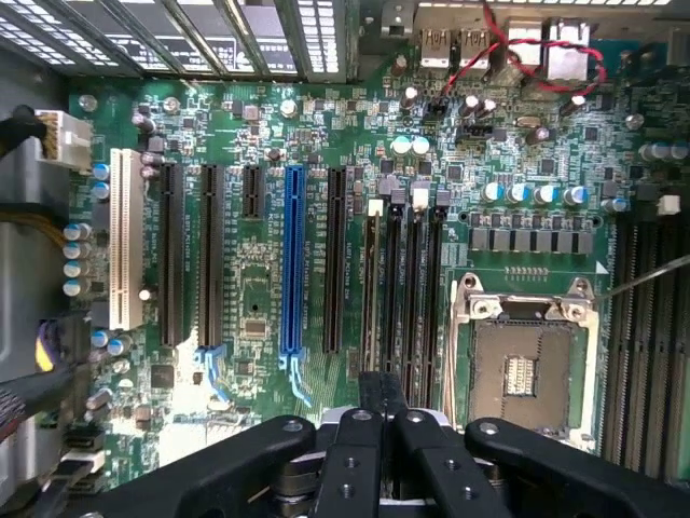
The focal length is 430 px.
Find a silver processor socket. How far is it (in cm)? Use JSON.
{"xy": [523, 362], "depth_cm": 21.3}
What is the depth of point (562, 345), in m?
0.213
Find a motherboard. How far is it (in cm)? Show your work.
Pixel: (271, 292)
Opposite edges: (68, 280), (617, 242)
Apparent size = √((617 − 68)² + (280 − 242)²) = 550 px
Real size ≈ 27.3 cm
Depth = focal length × real size ÷ apparent size = 430 × 27.3 ÷ 550 = 21.3 cm
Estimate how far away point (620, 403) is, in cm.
21.4
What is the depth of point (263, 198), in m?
0.207
